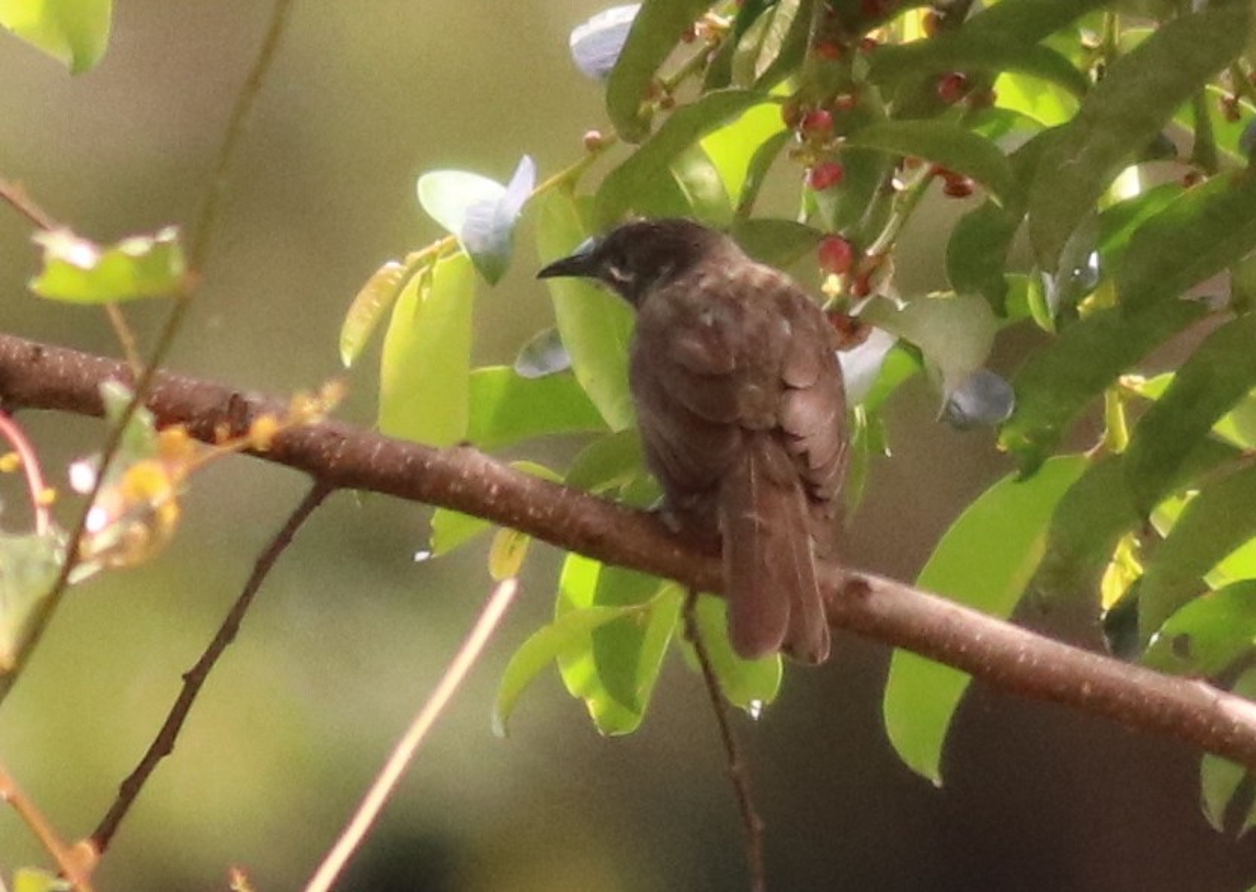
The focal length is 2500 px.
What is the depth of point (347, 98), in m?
1.242
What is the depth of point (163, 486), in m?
0.591
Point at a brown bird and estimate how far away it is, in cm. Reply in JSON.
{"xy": [735, 415], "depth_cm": 100.3}
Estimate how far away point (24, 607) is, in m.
0.602
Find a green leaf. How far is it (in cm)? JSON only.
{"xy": [977, 583], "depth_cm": 101.0}
